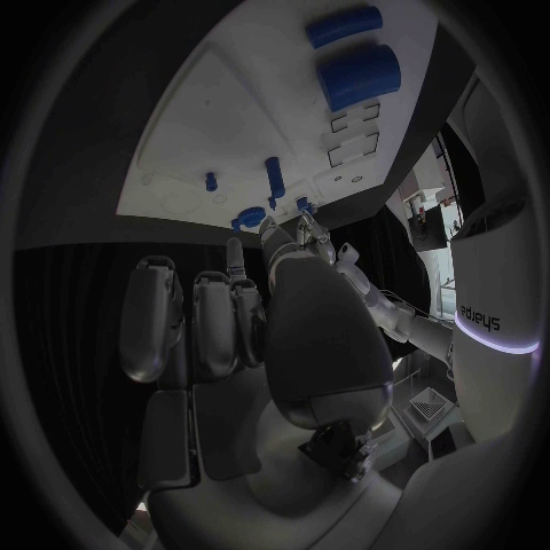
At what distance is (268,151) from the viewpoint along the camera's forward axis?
0.148m

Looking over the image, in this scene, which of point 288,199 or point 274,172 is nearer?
point 274,172

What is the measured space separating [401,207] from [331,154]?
1841 mm

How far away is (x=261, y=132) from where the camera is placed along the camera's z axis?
120 millimetres

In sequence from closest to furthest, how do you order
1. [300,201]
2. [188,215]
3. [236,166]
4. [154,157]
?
[154,157]
[236,166]
[188,215]
[300,201]

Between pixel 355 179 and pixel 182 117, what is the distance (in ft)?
0.983

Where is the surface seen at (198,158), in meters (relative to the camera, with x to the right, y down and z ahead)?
(-0.070, -0.090, 0.125)

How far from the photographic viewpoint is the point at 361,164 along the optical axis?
0.689 ft

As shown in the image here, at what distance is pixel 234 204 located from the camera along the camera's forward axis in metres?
0.266

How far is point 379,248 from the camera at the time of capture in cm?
126.5

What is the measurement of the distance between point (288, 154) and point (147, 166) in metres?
0.149

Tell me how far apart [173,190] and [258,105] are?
0.146m

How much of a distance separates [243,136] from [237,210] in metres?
0.179

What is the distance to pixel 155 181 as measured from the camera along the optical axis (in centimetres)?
14.2

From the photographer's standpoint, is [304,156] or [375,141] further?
[304,156]

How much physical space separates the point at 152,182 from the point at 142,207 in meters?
0.056

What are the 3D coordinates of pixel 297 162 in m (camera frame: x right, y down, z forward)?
(0.037, -0.125, 0.193)

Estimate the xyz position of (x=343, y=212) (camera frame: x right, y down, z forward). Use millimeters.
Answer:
(262, -179, 509)

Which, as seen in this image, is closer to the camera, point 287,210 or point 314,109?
point 314,109

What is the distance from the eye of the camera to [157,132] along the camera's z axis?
3.13 inches

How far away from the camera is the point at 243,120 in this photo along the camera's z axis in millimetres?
103

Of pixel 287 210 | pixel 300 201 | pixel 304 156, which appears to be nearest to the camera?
pixel 304 156

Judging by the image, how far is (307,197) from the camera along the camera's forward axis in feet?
1.007
